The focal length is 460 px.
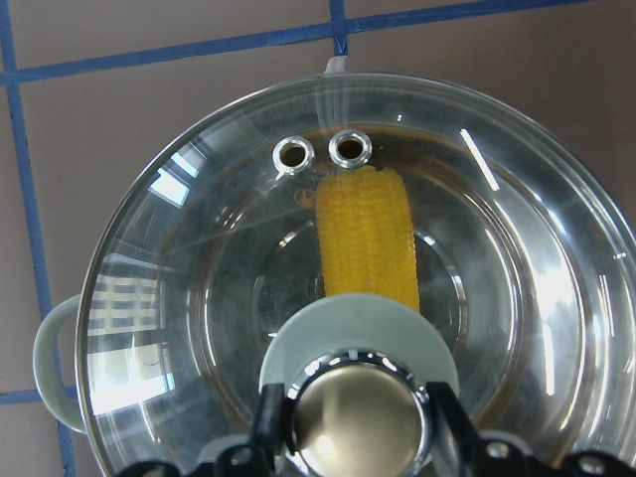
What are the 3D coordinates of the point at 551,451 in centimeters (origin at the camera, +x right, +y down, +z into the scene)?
(10.1, 9.7, 20.4)

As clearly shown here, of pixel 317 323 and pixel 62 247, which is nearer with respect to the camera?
pixel 317 323

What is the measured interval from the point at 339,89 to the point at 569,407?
174 millimetres

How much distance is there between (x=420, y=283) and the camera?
25.4 cm

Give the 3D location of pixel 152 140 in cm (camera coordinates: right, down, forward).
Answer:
(-12.3, -6.8, 32.8)

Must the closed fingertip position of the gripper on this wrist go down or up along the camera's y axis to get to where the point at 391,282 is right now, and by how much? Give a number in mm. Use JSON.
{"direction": "up", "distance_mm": 37}

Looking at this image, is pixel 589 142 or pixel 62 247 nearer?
pixel 589 142

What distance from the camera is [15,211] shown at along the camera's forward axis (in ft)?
1.11

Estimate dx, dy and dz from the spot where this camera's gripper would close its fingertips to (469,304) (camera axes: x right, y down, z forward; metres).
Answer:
(0.066, -0.023, 0.083)

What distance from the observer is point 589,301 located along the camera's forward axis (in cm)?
19.9

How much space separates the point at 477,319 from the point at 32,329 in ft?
1.04

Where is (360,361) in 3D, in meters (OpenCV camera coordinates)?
(0.011, 0.037, 0.136)

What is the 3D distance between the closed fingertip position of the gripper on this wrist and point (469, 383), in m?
0.12

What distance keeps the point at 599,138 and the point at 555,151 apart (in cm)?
15.6

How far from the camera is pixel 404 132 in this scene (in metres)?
0.21

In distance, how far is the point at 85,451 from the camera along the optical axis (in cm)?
34.4

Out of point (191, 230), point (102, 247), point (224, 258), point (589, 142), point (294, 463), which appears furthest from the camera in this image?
point (589, 142)

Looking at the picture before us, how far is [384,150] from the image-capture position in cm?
21.7

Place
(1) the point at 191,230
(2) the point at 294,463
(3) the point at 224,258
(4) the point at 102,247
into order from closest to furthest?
(2) the point at 294,463 < (4) the point at 102,247 < (1) the point at 191,230 < (3) the point at 224,258

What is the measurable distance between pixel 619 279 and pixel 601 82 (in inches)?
7.16

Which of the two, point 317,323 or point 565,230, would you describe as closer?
point 317,323

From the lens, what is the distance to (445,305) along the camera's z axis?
0.25m

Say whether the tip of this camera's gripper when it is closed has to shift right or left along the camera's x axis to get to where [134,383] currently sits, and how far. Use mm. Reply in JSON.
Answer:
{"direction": "left", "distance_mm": 98}

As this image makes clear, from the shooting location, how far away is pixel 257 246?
0.27 metres

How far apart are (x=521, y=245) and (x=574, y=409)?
0.08 meters

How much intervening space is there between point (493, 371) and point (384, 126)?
5.58 inches

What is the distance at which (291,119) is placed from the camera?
7.97 inches
